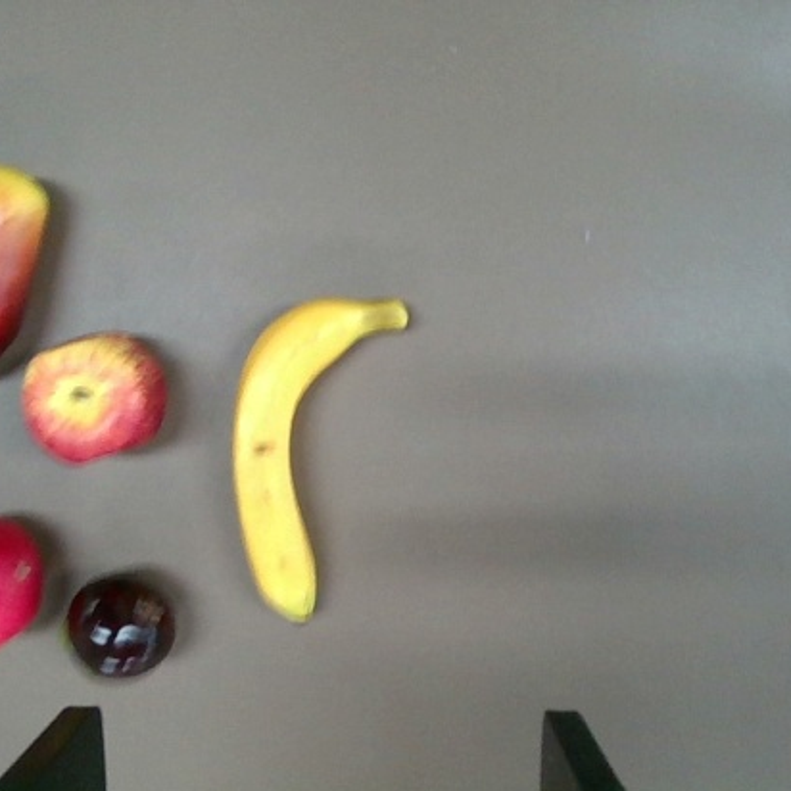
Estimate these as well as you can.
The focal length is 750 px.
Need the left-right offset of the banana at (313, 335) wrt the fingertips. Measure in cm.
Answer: 2 cm left
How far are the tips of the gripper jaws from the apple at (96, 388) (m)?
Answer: around 0.26 m
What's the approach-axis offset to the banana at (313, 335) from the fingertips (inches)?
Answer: around 10 in
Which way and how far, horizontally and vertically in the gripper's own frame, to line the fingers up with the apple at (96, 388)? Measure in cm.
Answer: 13 cm left, 8 cm up
